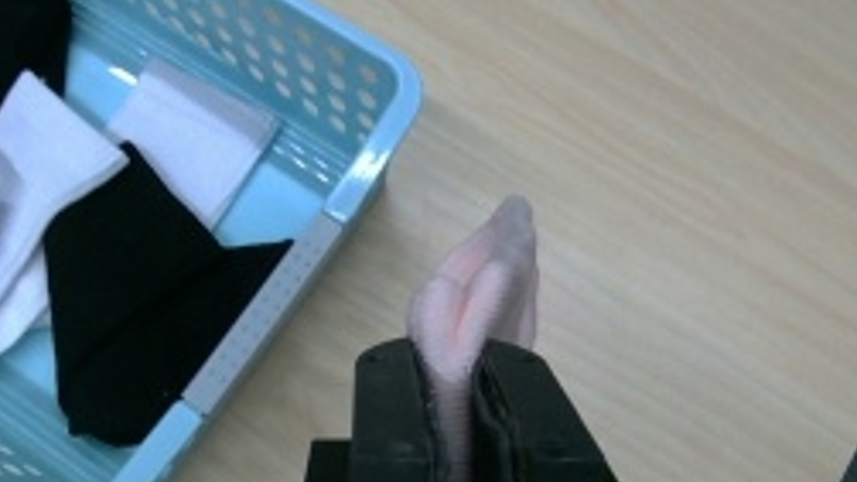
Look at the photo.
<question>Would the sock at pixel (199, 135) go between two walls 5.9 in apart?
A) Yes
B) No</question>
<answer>A</answer>
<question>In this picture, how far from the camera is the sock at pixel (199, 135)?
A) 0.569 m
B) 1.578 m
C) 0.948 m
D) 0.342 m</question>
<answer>D</answer>
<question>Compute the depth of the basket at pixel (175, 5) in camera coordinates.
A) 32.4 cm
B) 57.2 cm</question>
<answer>A</answer>
